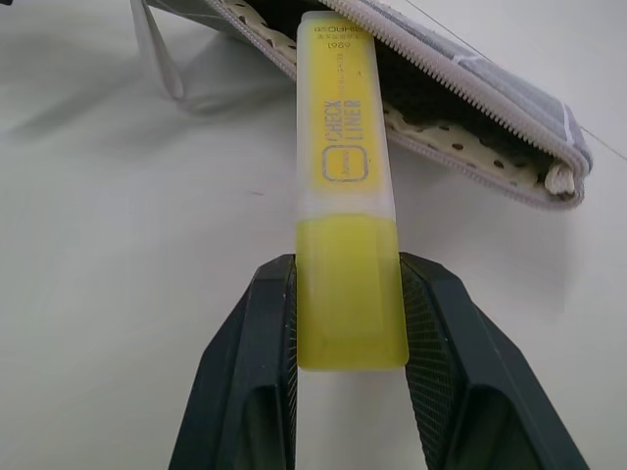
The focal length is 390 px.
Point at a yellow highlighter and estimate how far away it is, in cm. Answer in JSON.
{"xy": [351, 315], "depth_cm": 8.4}
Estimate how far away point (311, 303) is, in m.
0.086
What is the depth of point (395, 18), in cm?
11.1
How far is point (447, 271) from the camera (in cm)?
8.0
